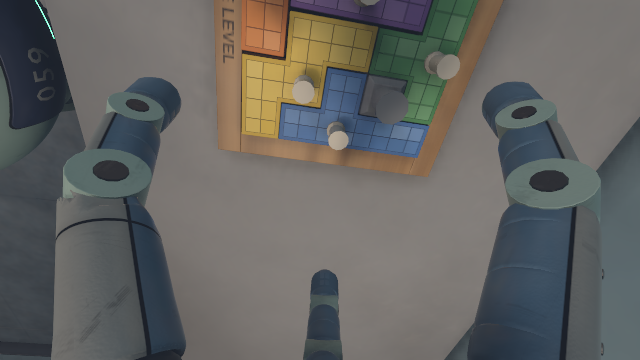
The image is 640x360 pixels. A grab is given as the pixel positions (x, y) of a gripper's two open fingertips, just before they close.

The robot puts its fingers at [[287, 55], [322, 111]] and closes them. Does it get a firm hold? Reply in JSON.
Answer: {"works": true}

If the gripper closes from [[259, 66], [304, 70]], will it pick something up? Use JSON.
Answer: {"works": false, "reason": "finger_hits_object"}

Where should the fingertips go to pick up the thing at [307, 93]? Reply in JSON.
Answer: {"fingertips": [[281, 84], [324, 89]]}

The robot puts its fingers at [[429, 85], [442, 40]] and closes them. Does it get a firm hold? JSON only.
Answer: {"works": true}

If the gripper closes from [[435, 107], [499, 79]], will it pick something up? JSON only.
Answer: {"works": false, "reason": "misses"}

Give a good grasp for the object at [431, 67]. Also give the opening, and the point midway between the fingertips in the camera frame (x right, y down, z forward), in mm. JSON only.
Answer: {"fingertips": [[426, 86], [449, 39]], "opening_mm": 42, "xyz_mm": [109, -108, 247]}

